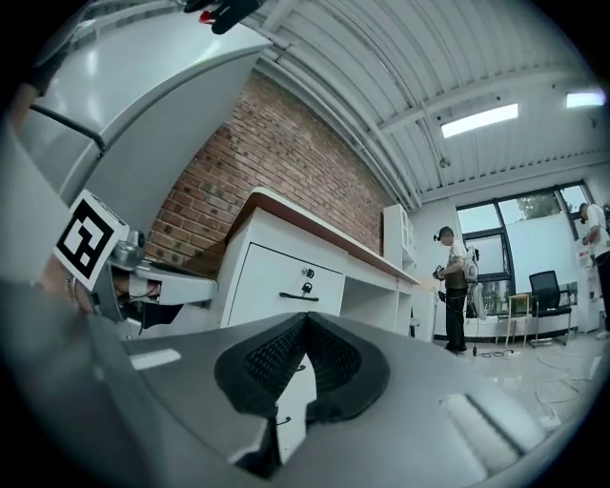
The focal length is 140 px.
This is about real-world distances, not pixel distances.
d(the spot at column 296, row 241, the spot at column 360, row 223): 142.7 centimeters.
proximity winner the spot at column 259, row 225 vs the spot at column 327, row 115: The spot at column 259, row 225.
the spot at column 294, row 120/the spot at column 405, row 203 closer to camera: The spot at column 294, row 120.
farther target (the spot at column 296, row 241, the spot at column 203, row 246): The spot at column 203, row 246.
distance from the spot at column 327, row 115 to the spot at column 405, row 203: 225.2 centimeters.
